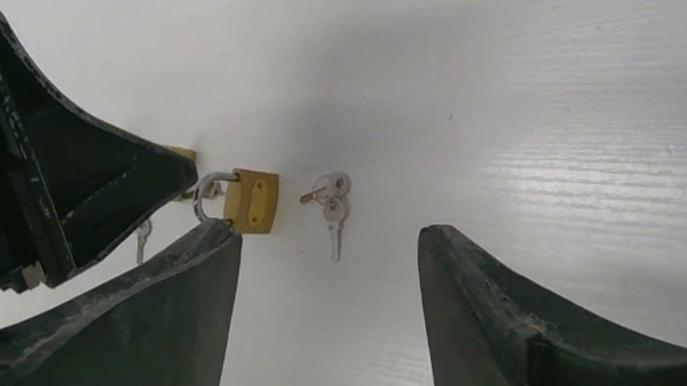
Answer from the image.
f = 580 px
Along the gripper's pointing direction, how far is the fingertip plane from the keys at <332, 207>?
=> 10.5 centimeters
